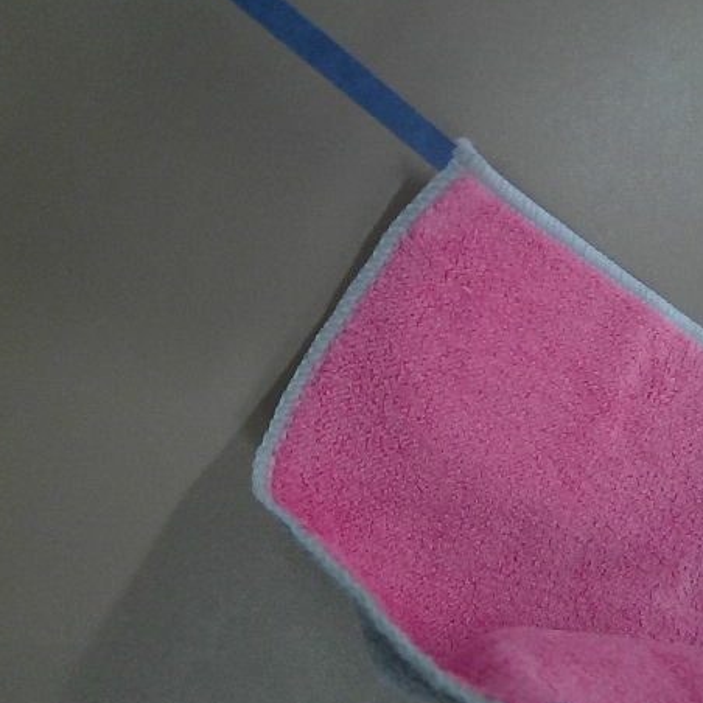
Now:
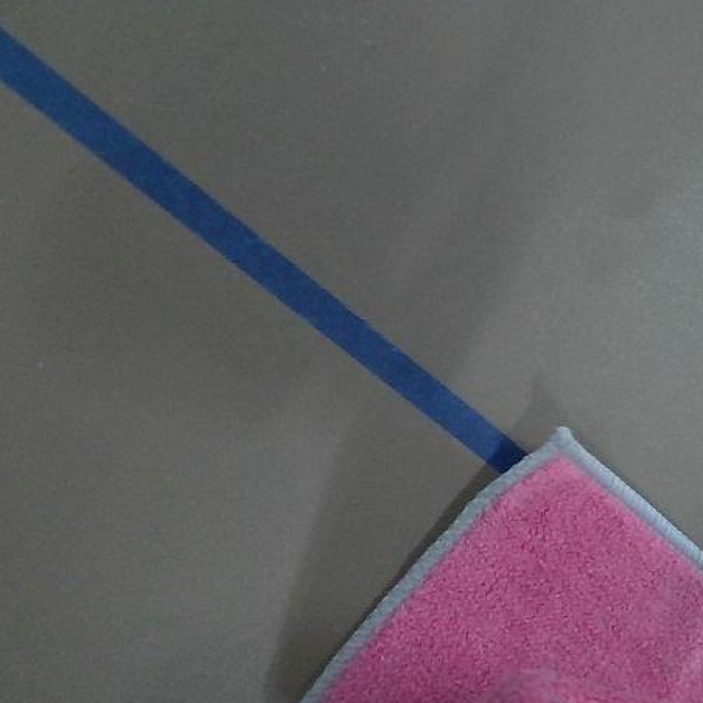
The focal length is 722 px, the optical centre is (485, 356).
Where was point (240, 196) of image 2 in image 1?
out of view
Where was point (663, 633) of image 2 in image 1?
[596, 350]
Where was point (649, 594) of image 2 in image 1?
[577, 312]
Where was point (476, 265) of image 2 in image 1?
out of view
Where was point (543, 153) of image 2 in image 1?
out of view
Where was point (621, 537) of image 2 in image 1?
[543, 258]
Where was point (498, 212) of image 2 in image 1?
out of view
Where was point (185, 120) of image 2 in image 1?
out of view
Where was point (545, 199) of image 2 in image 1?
out of view
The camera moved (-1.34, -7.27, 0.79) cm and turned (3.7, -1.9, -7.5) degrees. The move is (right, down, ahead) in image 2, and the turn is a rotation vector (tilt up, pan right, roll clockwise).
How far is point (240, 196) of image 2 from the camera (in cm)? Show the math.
In image 1: out of view, so can't triangulate
Depth ≈ 19.3 cm
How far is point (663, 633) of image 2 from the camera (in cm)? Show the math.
In image 1: (596, 350)
Lens distortion: small
With the camera's turn undone = (596, 350) rotated by (-3.7, 1.9, 7.5) degrees = (618, 413)
Disparity in y = 413 − 633 = -220 px
Pixels from centre = 413 − 356 = 57 px
Depth = (focal length × move down − pixels from centre × move ahead) ÷ disparity = (722 × (-7.27) − 57 × 0.79) ÷ (-220) = (-5248.94 − 45.03) ÷ (-220) = -5293.97 ÷ (-220) = 24.1 cm
